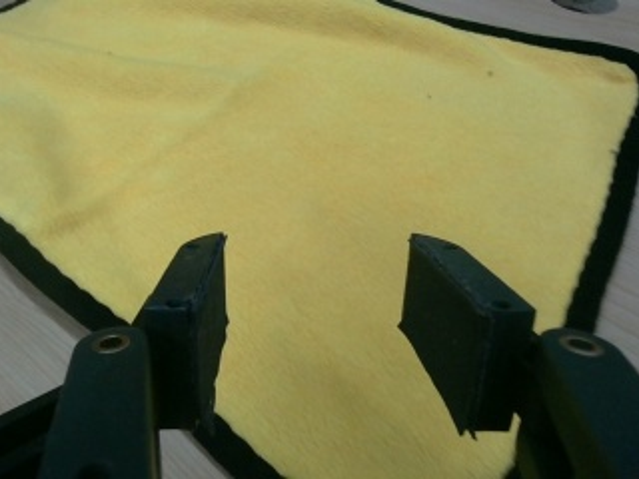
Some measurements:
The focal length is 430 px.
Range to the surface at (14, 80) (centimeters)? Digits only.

23.4

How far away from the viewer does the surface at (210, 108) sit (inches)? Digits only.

8.9

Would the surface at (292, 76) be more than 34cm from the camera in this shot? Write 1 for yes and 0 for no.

0

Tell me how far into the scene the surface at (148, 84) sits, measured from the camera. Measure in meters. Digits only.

0.236

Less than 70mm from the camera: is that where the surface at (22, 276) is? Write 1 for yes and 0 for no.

0

